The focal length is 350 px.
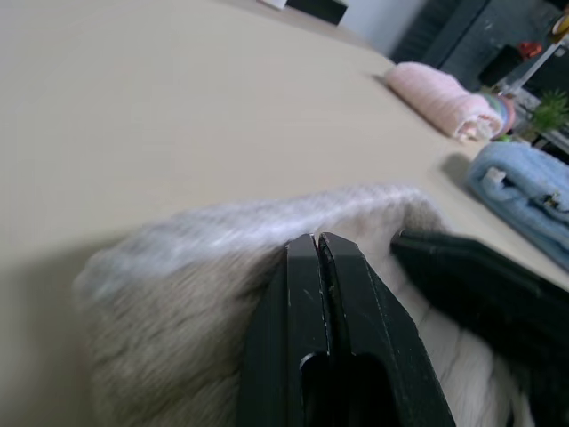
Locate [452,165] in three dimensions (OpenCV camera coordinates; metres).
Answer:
(0.180, -0.055, 0.370)

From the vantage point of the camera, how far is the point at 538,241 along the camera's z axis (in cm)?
30.8

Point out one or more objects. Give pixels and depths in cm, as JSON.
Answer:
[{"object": "towel", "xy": [205, 294], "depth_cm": 7.5}]

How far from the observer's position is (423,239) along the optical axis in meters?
0.137

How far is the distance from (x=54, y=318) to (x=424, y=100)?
471 millimetres

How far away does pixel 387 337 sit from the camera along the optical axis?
62mm

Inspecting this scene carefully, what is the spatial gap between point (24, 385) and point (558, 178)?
440 millimetres

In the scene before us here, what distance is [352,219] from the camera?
4.80 inches

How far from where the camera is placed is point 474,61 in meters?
1.008

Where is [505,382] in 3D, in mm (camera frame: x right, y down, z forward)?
(78, 59, 122)

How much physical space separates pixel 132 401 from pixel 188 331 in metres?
0.016

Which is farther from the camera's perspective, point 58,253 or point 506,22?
point 506,22

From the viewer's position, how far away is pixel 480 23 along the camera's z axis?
869mm

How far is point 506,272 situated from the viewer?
12.2 centimetres

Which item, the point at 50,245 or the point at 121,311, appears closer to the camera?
the point at 121,311

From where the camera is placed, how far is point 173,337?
0.069m

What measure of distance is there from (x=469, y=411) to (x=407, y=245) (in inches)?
2.28

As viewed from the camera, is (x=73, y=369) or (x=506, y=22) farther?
(x=506, y=22)
